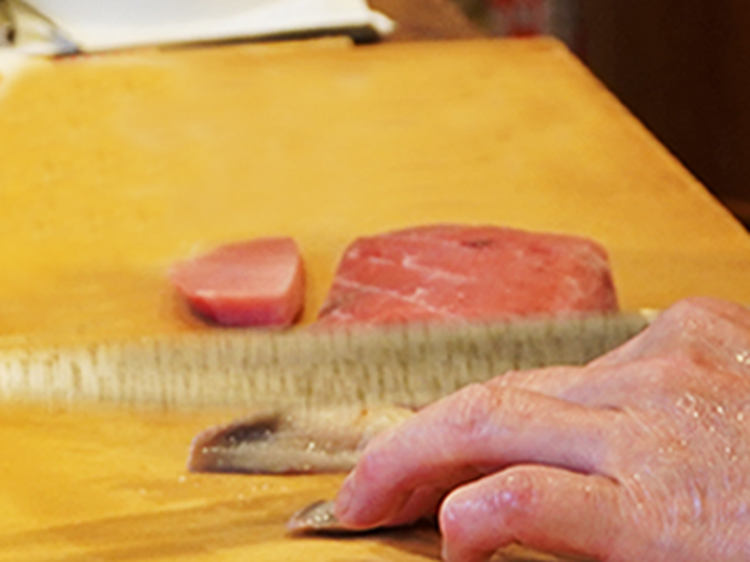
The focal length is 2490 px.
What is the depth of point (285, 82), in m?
0.956
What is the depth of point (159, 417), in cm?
70.7
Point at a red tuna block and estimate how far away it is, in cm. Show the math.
Pixel: (467, 275)
Edges: (330, 286), (610, 269)
Apparent size = √((610 − 330)² + (286 − 269)²) = 281 px
Actual size ≈ 8.5 cm
Distance from the camera = focal length × actual size / apparent size = 2490 × 8.5 / 281 = 75.3 cm
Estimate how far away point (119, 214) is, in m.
0.837
